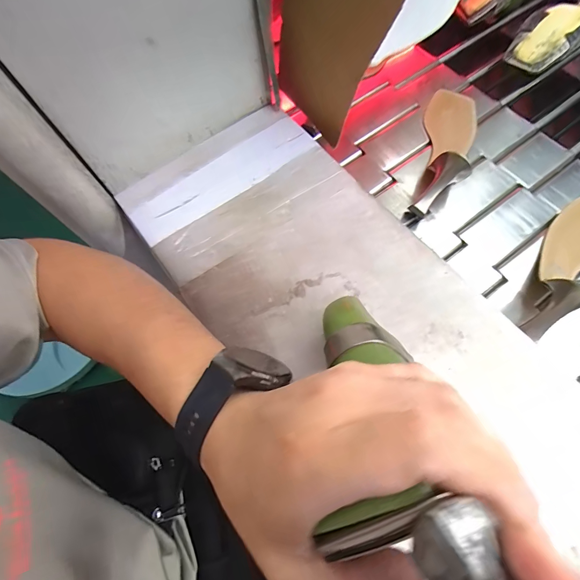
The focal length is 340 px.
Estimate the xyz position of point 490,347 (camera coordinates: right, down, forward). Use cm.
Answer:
(19.6, 5.6, 33.0)

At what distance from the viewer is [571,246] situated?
16.44 inches

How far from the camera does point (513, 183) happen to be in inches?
18.11

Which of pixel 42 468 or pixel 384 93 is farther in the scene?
pixel 384 93

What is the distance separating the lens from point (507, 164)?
472 mm

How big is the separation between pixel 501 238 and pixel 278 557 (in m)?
0.44

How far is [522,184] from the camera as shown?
459mm

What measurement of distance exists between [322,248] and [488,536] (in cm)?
30.4

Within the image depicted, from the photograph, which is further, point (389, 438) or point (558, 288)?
point (558, 288)

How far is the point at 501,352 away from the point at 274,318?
0.23m

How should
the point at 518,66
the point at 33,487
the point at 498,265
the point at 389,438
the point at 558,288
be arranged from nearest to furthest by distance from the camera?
the point at 389,438 → the point at 33,487 → the point at 558,288 → the point at 498,265 → the point at 518,66

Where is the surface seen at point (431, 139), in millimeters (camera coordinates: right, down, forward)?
(205, -218, 487)

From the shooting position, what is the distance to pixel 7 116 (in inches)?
10.83

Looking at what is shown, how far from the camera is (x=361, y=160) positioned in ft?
1.59

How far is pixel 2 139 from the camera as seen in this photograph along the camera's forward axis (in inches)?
11.18

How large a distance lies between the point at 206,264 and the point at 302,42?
0.888 ft

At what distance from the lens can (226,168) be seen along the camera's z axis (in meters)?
0.42

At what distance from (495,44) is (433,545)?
79.7 centimetres

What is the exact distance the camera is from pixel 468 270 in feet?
1.38

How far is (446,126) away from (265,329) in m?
0.40

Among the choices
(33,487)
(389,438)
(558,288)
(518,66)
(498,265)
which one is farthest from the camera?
(518,66)

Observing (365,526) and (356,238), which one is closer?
(365,526)

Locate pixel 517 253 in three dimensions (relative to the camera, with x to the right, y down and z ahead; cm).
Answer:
(28.7, -4.6, 42.4)
